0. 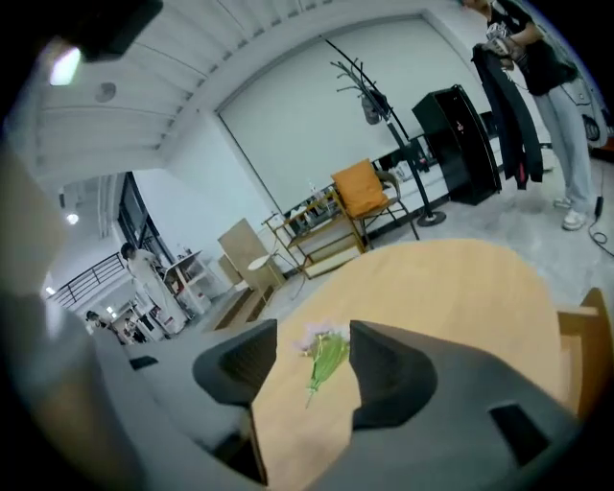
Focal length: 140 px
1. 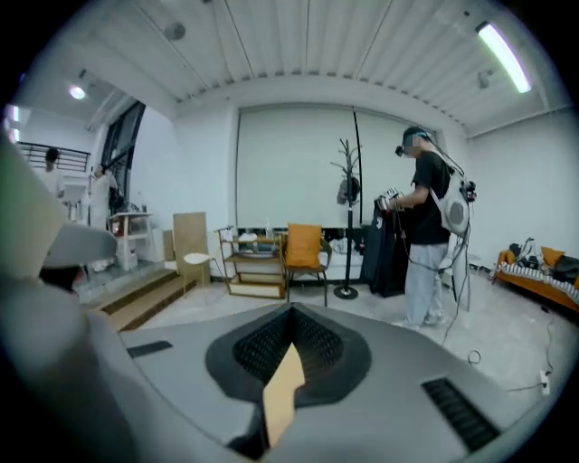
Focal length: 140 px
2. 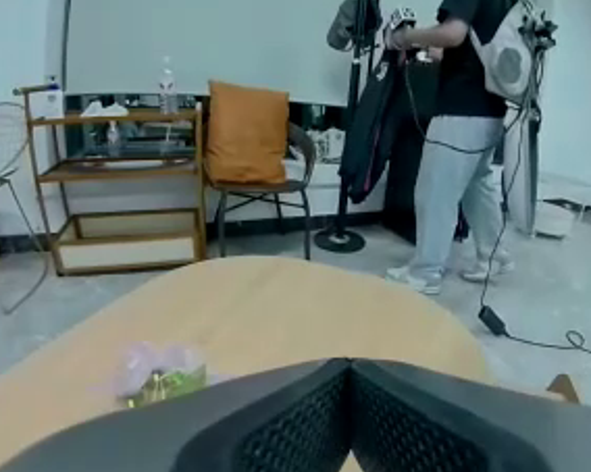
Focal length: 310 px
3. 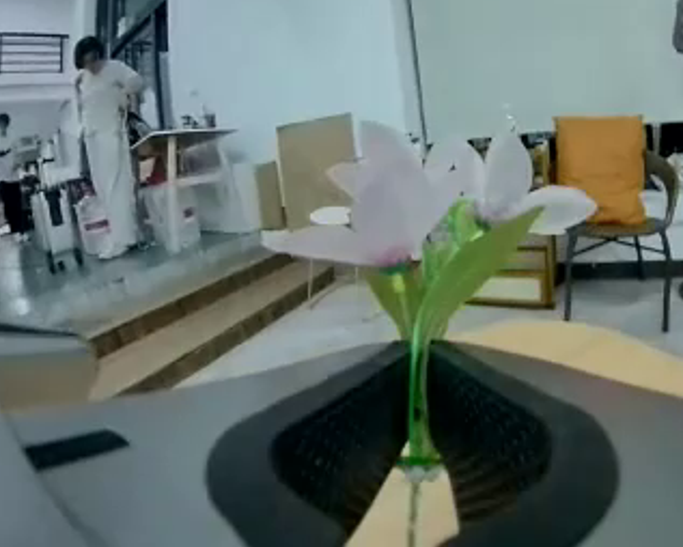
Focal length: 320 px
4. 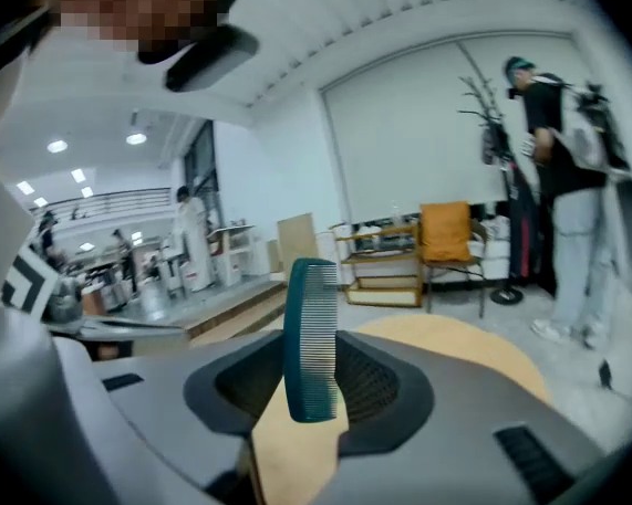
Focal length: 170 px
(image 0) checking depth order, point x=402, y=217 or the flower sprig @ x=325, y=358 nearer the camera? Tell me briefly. Closer: the flower sprig @ x=325, y=358
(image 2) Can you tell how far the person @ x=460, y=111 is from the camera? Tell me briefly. Maybe 0.99 m.
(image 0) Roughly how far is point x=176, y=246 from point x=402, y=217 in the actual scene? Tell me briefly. ~3.67 m
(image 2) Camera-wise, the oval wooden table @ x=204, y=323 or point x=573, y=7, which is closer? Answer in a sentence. That's the oval wooden table @ x=204, y=323.
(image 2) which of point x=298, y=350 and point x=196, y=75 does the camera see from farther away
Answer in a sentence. That's point x=196, y=75.
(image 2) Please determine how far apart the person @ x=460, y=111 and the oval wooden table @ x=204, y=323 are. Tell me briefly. roughly 1.09 m
